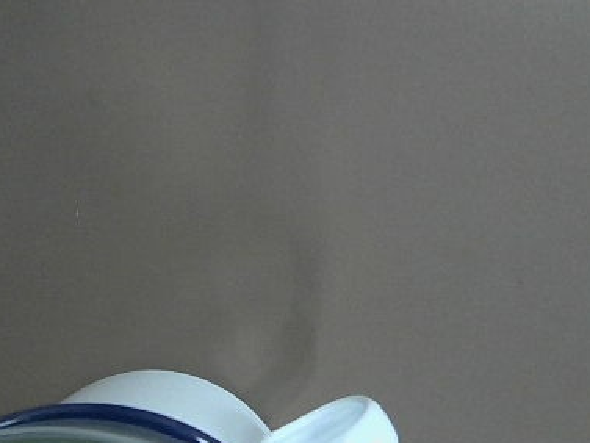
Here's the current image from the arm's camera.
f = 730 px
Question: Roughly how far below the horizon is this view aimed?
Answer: 86 deg

